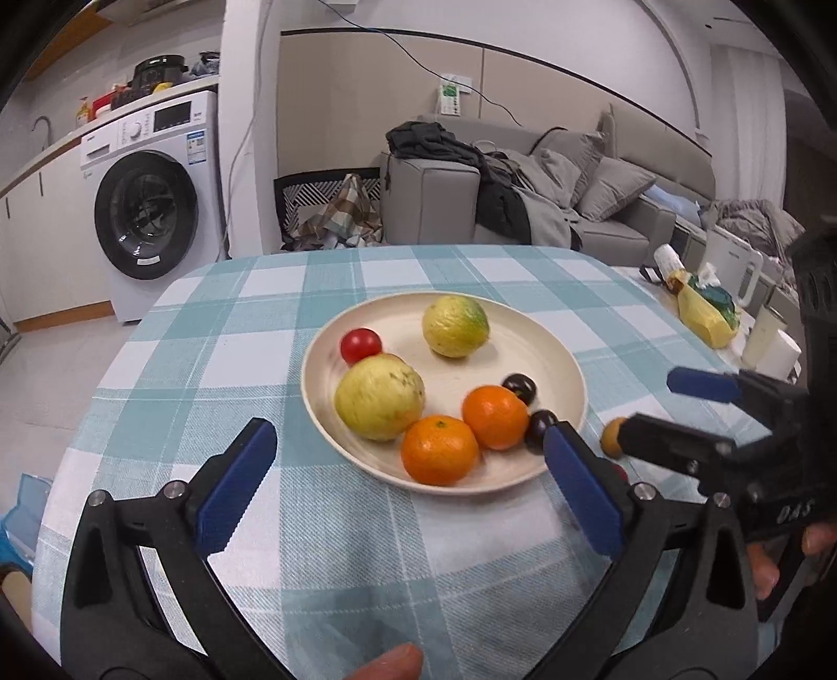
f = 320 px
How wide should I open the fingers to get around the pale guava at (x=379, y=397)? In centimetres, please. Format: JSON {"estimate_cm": 5}
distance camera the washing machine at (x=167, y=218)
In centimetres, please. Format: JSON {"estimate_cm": 97}
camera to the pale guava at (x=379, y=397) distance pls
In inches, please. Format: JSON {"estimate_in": 6}
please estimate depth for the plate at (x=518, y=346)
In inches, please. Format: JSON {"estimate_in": 10}
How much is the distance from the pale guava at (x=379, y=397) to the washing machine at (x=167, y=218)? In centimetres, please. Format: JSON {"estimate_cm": 134}
